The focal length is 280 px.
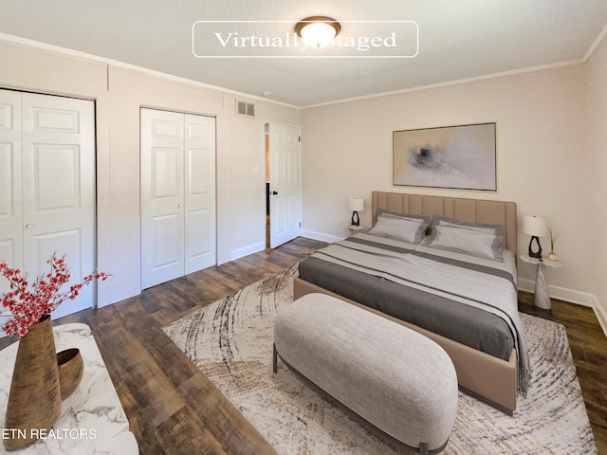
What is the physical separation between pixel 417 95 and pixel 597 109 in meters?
1.90

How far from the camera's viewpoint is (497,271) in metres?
2.48

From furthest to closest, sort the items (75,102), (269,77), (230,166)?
1. (230,166)
2. (269,77)
3. (75,102)

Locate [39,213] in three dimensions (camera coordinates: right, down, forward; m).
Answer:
(-2.45, -0.13, 2.57)

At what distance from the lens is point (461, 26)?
2189mm

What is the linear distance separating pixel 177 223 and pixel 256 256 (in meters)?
1.40

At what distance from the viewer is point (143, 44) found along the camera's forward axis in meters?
2.50

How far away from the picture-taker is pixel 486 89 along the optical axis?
11.0 ft

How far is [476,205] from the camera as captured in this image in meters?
3.46

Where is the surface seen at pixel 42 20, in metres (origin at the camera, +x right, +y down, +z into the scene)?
(-1.98, -1.57, 2.10)

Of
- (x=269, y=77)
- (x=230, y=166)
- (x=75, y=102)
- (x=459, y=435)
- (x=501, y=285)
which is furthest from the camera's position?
(x=230, y=166)

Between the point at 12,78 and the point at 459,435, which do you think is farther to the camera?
the point at 12,78

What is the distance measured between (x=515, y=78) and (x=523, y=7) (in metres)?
1.51

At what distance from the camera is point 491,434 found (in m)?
1.54

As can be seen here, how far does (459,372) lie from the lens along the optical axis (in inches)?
71.7

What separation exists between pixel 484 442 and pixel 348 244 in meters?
2.11

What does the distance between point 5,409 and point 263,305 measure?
2.05 metres

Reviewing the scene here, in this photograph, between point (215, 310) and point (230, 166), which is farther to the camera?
point (230, 166)

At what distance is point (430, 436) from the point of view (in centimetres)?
129

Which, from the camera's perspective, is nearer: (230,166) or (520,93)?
(520,93)

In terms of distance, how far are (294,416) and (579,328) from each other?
8.94 feet

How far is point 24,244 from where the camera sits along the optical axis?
251 centimetres

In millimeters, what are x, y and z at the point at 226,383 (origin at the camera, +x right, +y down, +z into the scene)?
(-536, 1082, 1920)
